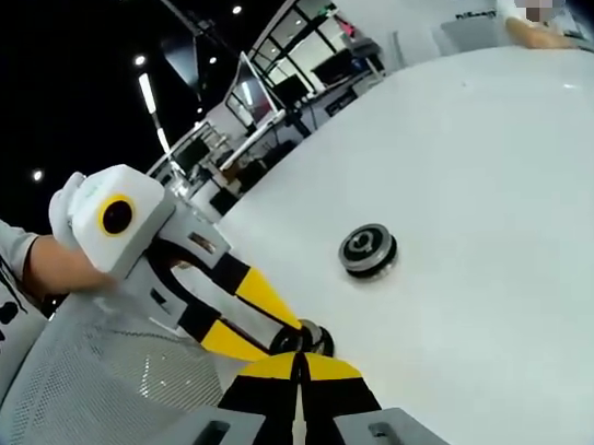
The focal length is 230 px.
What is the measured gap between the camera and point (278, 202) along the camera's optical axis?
15.05 inches

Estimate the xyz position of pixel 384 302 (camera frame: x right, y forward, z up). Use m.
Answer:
(0.055, 0.132, -0.050)

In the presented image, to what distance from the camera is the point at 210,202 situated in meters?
3.359

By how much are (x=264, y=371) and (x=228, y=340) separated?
0.051 metres

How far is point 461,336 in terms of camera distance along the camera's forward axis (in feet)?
0.279

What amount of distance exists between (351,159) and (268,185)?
229 millimetres

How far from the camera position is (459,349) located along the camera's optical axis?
0.264ft

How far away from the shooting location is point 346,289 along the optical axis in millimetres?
160

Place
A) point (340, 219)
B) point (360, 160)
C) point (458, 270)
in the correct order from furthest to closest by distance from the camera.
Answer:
point (360, 160) → point (340, 219) → point (458, 270)

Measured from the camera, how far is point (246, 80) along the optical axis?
0.650 metres

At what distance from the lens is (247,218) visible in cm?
42.6

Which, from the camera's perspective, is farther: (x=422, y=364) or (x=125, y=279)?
(x=125, y=279)

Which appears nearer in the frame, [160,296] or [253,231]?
[160,296]

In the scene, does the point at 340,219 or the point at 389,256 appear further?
the point at 340,219

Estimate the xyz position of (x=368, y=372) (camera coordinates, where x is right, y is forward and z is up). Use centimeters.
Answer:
(3.9, 10.4, -8.2)

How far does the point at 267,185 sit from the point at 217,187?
3061 millimetres

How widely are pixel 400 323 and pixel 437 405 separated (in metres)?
0.055

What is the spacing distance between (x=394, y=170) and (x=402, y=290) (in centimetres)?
15.3

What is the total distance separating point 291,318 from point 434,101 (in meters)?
0.419

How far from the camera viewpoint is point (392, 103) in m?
0.447

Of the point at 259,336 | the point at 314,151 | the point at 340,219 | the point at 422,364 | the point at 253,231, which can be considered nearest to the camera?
the point at 422,364

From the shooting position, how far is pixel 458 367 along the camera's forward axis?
74 millimetres

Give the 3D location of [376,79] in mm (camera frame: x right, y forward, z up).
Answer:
(701, 1695, 1294)
